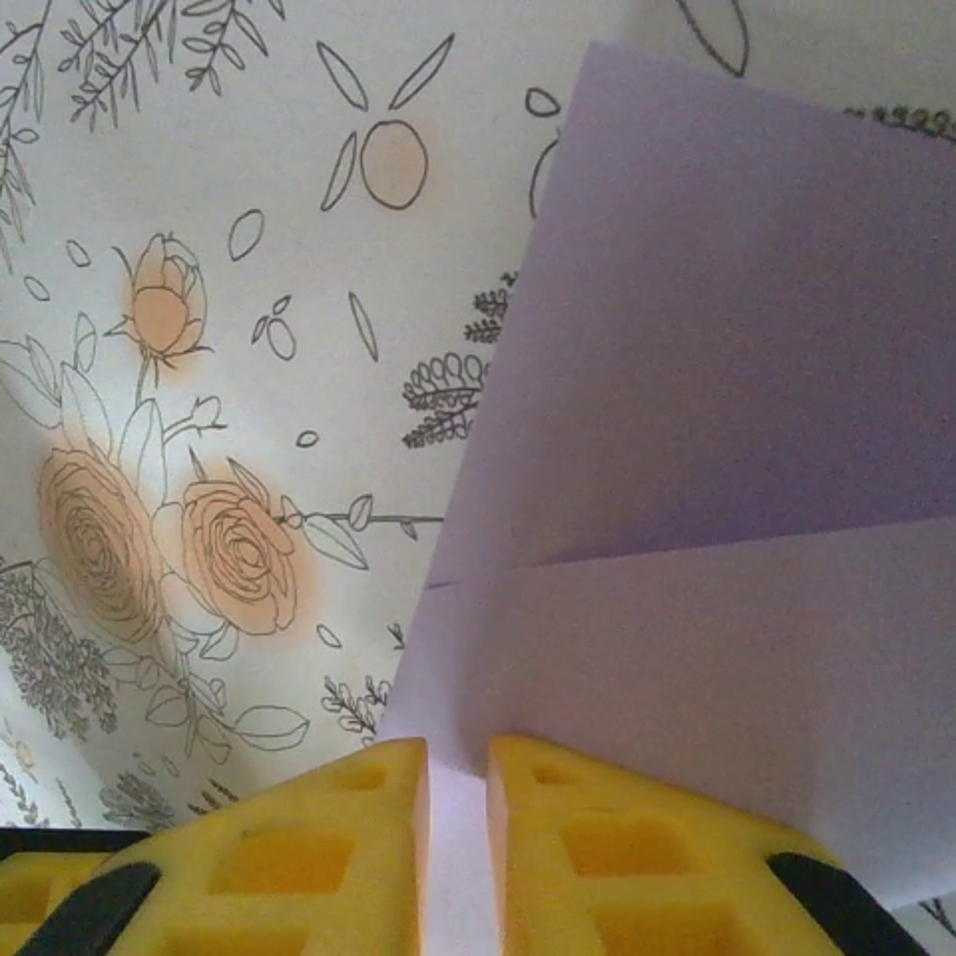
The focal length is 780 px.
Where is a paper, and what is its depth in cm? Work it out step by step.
Position in the image: (783, 393)
Edge pixels: (727, 802), (926, 144)
Apparent size = sqrt((926 - 727)^2 + (802 - 144)^2) = 687 px
Actual size ≈ 5.6 cm
Distance from the camera = focal length * actual size / apparent size = 780 * 5.6 / 687 = 6.4 cm
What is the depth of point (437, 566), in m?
0.090
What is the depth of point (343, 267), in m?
0.092
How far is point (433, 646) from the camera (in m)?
0.090
